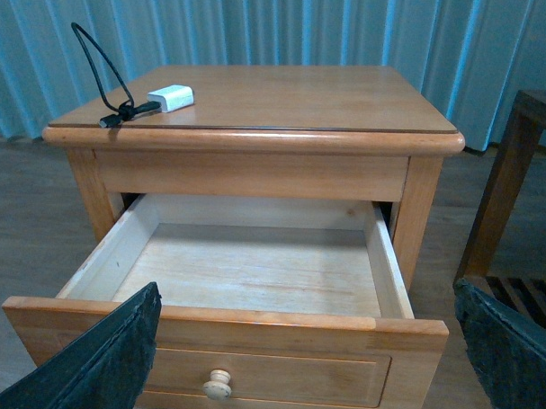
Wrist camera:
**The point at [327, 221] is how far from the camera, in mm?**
It's about 558 millimetres away.

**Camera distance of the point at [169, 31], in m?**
Looks like 1.440 metres.

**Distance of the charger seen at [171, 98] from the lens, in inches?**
I'd say 17.7 inches.

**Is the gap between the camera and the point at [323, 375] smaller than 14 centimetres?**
No

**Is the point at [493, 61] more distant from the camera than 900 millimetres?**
Yes

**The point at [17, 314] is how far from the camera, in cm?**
I'd say 30.5 centimetres.

